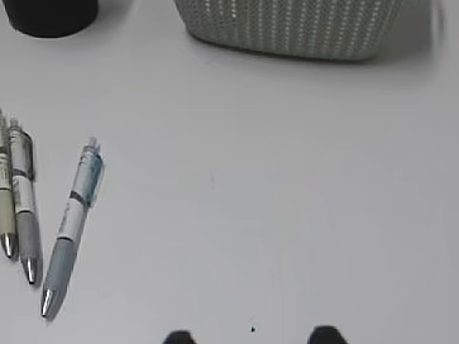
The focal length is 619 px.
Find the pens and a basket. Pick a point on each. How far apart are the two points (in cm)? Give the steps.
Pens: pixel (71, 223), depth ≈ 39.1 cm
Basket: pixel (291, 8), depth ≈ 45.7 cm
Difference across the image ≈ 21.4 cm
Depth difference = 45.7 - 39.1 = 6.6 cm
Straight-line distance = sqrt(difference across the image^2 + depth difference^2) = sqrt(21.4^2 + 6.6^2) = 22.4 cm
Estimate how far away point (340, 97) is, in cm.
47.5
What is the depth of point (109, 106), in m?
0.461
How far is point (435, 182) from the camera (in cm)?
42.7
